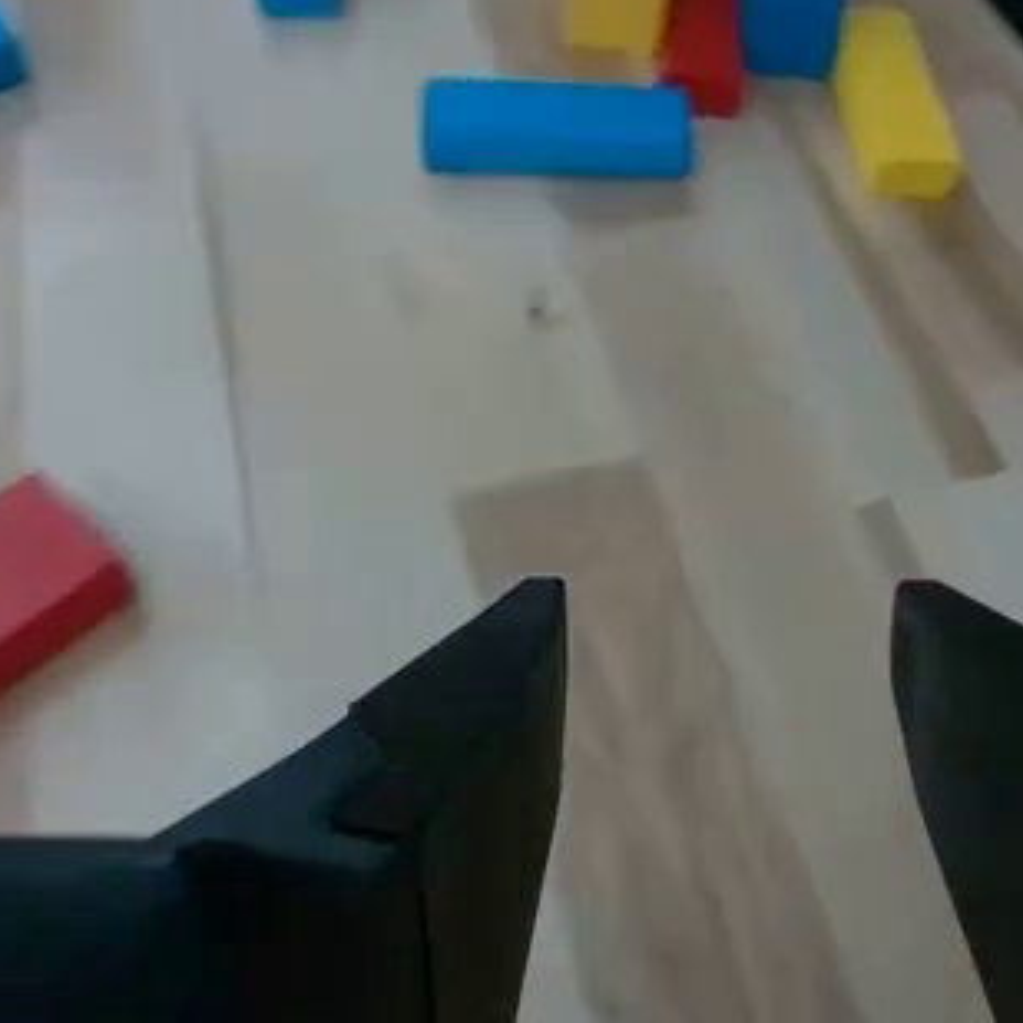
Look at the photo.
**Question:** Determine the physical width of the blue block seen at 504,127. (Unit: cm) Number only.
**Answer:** 2.6

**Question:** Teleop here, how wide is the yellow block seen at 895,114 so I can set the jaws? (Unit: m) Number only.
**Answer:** 0.029

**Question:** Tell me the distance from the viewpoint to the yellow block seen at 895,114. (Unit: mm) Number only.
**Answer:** 316

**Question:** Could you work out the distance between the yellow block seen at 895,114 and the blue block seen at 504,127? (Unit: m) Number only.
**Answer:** 0.115

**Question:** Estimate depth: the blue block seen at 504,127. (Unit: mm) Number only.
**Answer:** 294

